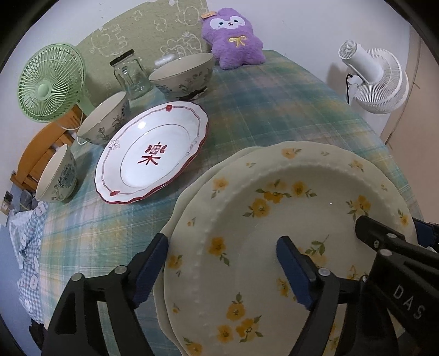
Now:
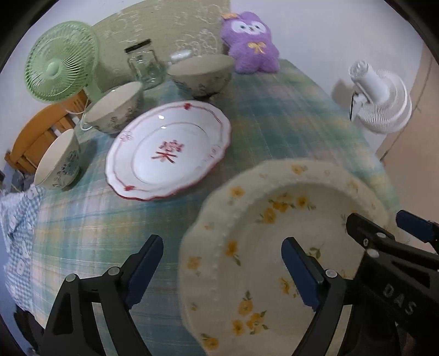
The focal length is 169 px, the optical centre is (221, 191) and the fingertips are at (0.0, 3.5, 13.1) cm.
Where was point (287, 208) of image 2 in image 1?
[281, 198]
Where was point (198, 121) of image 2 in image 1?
[179, 121]
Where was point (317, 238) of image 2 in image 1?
[321, 229]
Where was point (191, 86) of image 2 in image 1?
[171, 88]
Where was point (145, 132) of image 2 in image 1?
[131, 138]
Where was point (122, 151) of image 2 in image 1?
[110, 159]
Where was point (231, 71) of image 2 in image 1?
[210, 67]
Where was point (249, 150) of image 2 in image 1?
[233, 142]
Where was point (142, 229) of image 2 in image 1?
[130, 232]
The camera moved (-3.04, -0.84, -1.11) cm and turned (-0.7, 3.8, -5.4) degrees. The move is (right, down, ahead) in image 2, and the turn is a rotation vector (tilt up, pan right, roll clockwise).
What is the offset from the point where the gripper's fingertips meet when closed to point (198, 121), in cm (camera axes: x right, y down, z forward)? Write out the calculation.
Match in image 1: (179, 121)
Lens distortion: small
With the camera's turn undone = (179, 121) rotated by (0.7, -3.8, 5.4) degrees = (174, 113)
Disparity in x = 174 - 198 = -24 px
Pixels from centre = 174 - 221 = -47 px
Depth = (focal length * move right - pixels from centre * move ahead) / disparity = (169 * (-3.04) - (-47) * (-1.11)) / (-24) = (-513.76 - 52.17) / (-24) = -565.93 / (-24) = 23.6 cm
Right of the camera ~ -3.5 cm
Down from the camera ~ -10.4 cm
Offset = (right, down, depth) - fingertips = (-3.5, -10.4, 23.6) - (0.0, 3.5, 13.1) = (-3.5, -13.9, 10.5) cm
Is that point where the fingertips would close? no
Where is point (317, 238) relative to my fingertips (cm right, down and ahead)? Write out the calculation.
Match in image 1: (321, 229)
Lens distortion: too large to triangulate
Depth ~ 14.1 cm
Right of the camera ~ 9.4 cm
Down from the camera ~ 4.6 cm
Offset = (right, down, depth) - fingertips = (9.4, 4.6, 14.1) - (0.0, 3.5, 13.1) = (9.4, 1.1, 1.0) cm
Is that point where the fingertips would close? no
